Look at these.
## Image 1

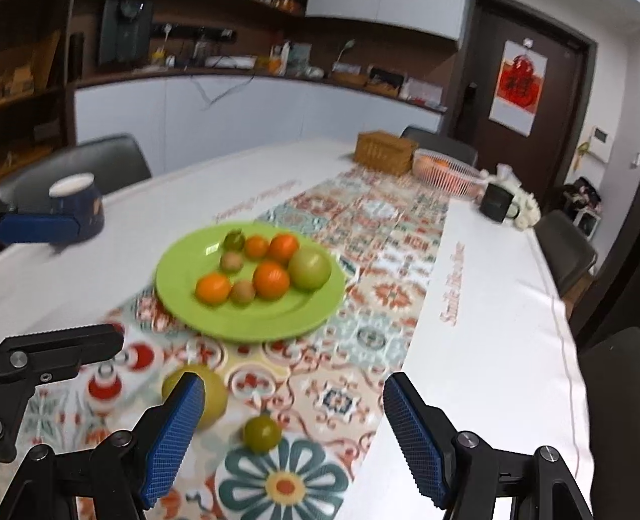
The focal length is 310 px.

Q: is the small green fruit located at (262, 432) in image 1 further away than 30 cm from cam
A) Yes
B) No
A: B) No
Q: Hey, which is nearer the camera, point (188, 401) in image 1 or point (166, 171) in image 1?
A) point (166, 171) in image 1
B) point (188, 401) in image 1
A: B) point (188, 401) in image 1
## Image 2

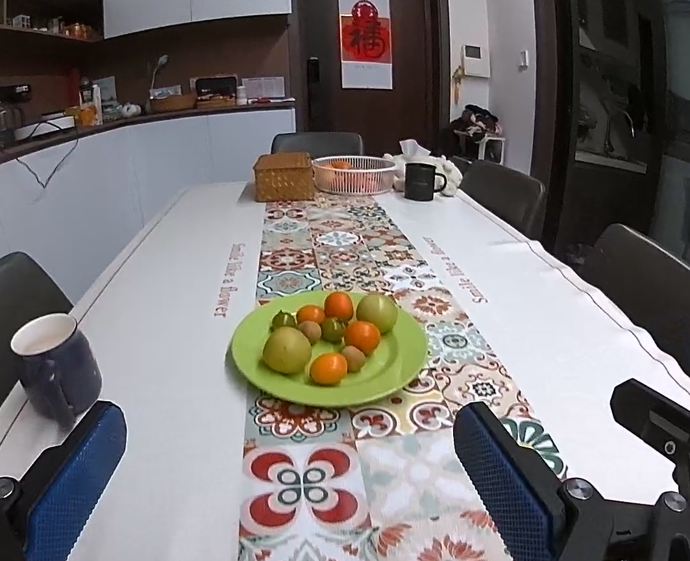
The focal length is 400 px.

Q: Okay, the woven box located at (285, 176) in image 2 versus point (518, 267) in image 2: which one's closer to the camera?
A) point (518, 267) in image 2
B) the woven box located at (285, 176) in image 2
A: A) point (518, 267) in image 2
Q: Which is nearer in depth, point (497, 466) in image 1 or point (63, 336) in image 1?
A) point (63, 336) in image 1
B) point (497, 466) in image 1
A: B) point (497, 466) in image 1
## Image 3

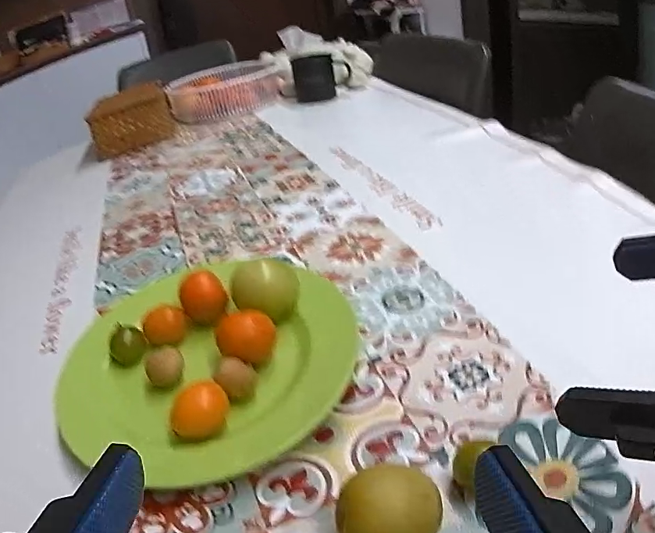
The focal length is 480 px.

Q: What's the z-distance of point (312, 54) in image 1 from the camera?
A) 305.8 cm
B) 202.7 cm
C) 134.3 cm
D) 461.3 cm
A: B) 202.7 cm
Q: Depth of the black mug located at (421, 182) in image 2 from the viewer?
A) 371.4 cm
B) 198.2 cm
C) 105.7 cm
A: C) 105.7 cm
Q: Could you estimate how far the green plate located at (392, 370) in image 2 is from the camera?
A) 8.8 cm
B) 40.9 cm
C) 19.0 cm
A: B) 40.9 cm
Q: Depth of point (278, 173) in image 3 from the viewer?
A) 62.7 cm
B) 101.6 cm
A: A) 62.7 cm
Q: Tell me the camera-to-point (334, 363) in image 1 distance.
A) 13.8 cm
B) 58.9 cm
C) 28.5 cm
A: C) 28.5 cm
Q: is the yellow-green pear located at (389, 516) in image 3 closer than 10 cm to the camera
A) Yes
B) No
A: B) No
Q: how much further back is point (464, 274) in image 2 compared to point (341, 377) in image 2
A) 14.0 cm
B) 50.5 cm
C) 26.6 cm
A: C) 26.6 cm
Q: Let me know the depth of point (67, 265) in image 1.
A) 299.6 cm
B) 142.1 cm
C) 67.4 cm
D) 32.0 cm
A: D) 32.0 cm
